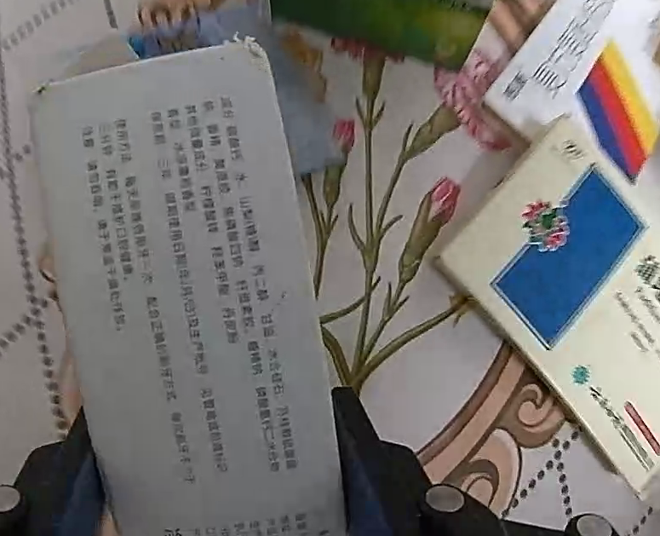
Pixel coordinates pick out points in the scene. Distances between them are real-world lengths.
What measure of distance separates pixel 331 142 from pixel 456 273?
6.2cm

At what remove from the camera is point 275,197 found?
3.54 inches

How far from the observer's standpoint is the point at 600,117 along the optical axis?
189 millimetres

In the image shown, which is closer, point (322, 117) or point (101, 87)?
point (101, 87)

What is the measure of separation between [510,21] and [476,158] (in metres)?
0.071

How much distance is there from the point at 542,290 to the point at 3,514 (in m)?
0.167

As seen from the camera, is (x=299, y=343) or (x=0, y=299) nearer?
(x=299, y=343)

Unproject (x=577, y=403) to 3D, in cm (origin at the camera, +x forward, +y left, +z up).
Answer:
(16.7, -9.0, -4.7)

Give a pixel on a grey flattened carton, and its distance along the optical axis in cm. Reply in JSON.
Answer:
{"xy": [190, 365], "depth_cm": 8.8}

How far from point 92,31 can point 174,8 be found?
0.036m

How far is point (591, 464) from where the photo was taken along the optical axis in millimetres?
165

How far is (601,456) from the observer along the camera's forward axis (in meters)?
0.166

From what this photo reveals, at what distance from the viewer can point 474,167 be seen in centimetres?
18.3

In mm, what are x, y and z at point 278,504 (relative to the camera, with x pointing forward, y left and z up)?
(90, 8, -44)

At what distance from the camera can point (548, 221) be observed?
17.6 centimetres

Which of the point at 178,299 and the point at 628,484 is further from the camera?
the point at 628,484

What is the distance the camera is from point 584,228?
6.97 inches

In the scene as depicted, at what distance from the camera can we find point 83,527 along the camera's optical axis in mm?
74
